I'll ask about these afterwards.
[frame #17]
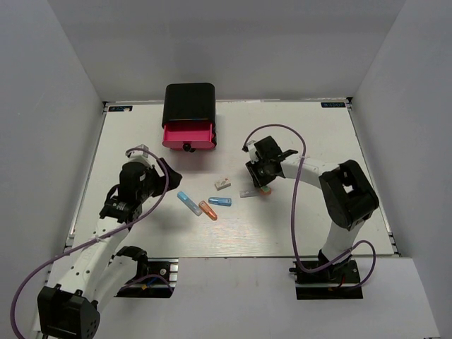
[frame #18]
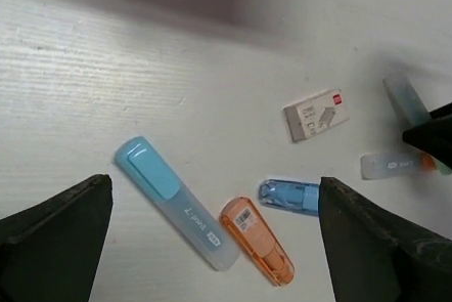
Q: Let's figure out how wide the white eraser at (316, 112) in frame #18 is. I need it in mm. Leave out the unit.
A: 31
